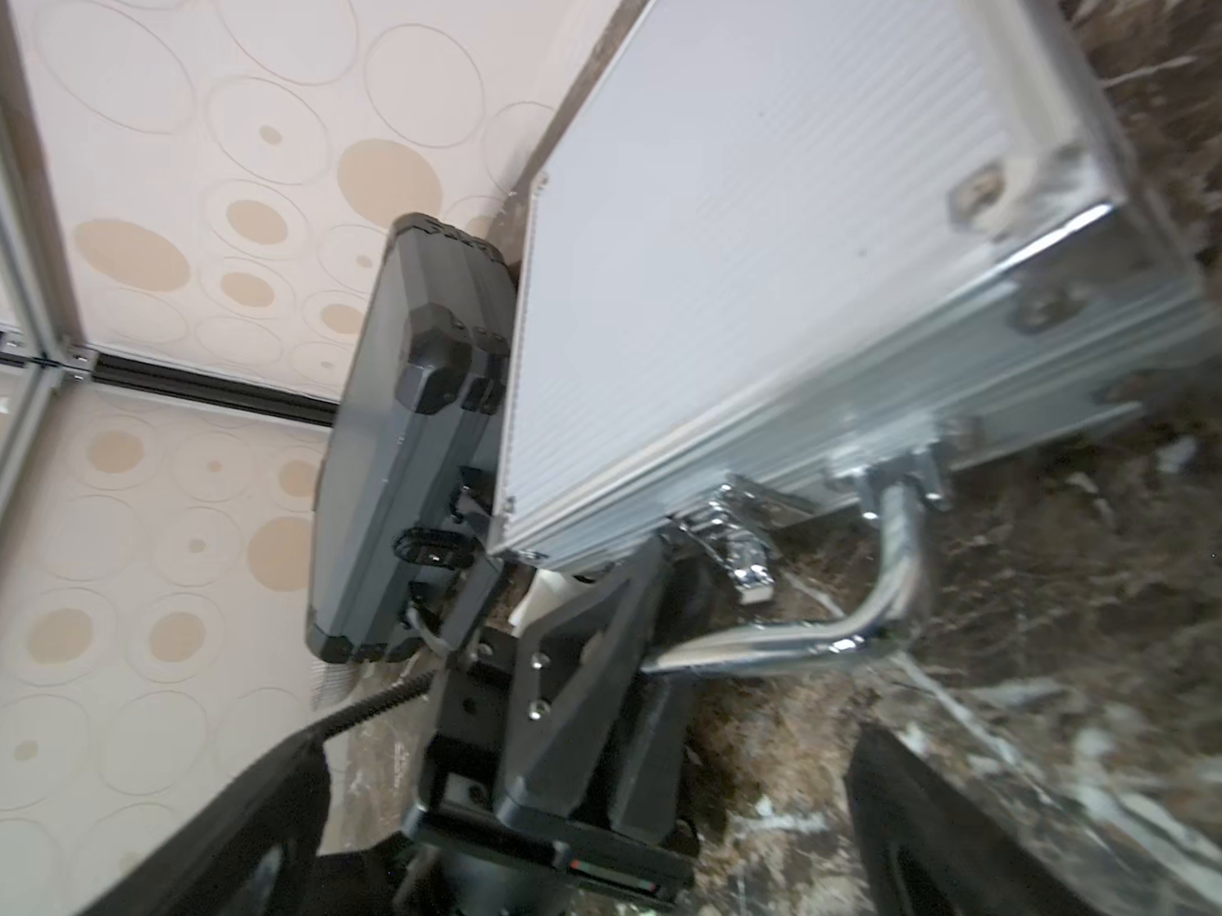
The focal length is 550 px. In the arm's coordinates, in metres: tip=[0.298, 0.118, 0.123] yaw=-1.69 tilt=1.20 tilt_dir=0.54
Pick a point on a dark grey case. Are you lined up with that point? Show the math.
Dark grey case: at (384, 435)
Going straight down, the gripper lands at: (938, 730)
Offset right in the image ≈ -0.268 m
Offset up in the image ≈ 0.149 m
Image right, in the arm's axes = (cos(yaw), sin(yaw)) = (cos(-1.69), sin(-1.69)) = (-0.119, -0.993)
Image up, in the arm's axes = (-sin(yaw), cos(yaw)) = (0.993, -0.119)
Move = offset right * image right + offset up * image up = -0.268 * (-0.119, -0.993) + 0.149 * (0.993, -0.119) = (0.180, 0.248) m
Target = tip + move = (0.298, 0.118) + (0.180, 0.248) = (0.478, 0.366) m
Distance to move = sqrt(0.180^2 + 0.248^2) = 0.306 m
Lined up (within 0.02 m)? 0.306 >= 0.02, so no
